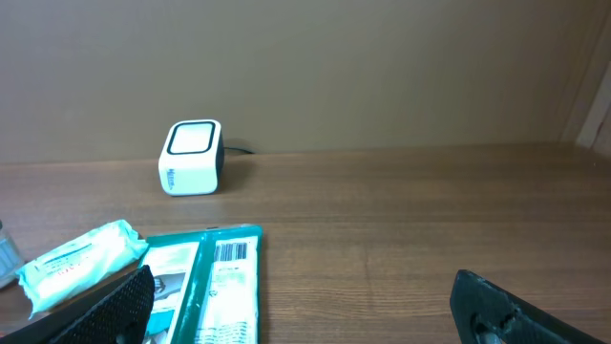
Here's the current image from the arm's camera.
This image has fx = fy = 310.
Guess how far the surface at (512, 102) is from the lens. Use centimetres.
Approximately 58.7 cm.
Between the surface at (323, 201) and the surface at (355, 117), which is at greater depth?
The surface at (355, 117).
For this image, determine the depth of the surface at (581, 228). Use centimetres.
Approximately 38.3 cm.
